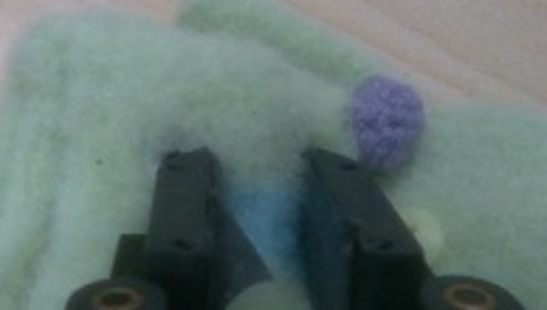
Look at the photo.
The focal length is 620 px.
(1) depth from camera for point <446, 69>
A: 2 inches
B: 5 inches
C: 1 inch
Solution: B
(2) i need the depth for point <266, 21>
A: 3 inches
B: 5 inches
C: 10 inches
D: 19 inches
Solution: B
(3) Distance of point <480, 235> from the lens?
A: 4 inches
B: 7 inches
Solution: A
